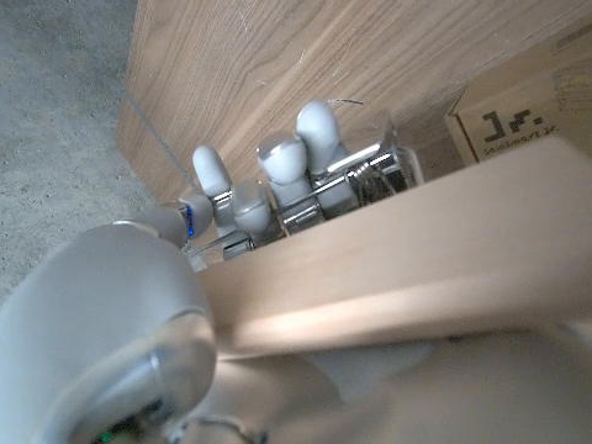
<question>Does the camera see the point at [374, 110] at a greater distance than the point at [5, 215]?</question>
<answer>no</answer>
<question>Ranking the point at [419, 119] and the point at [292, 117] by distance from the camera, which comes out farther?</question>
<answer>point at [292, 117]</answer>
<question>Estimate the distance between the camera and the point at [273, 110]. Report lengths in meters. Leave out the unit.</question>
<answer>0.342</answer>
